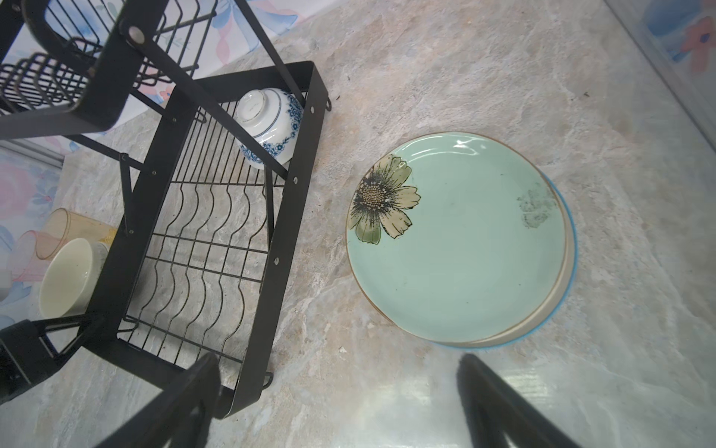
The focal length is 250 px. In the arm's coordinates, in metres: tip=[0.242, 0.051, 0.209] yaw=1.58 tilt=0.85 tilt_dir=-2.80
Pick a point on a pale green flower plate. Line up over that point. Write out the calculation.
Pale green flower plate: at (461, 238)
Going straight down, the gripper lands at: (401, 332)
Gap right in the image ≈ 0.071 m
Gap up in the image ≈ 0.086 m
Image right, in the arm's axes = (cos(yaw), sin(yaw)) = (cos(1.58), sin(1.58)) = (-0.009, 1.000)
Image up, in the arm's axes = (-sin(yaw), cos(yaw)) = (-1.000, -0.009)
Move = gap right · image right + gap up · image up = 0.071 · (-0.009, 1.000) + 0.086 · (-1.000, -0.009) = (-0.087, 0.070) m
New position = tip + move = (0.242, 0.051) + (-0.087, 0.070) = (0.155, 0.121) m
Distance to move = √((-0.087)² + 0.070²) = 0.112 m
Lined up to begin with (within 0.02 m)? 0.112 ≥ 0.02, so no
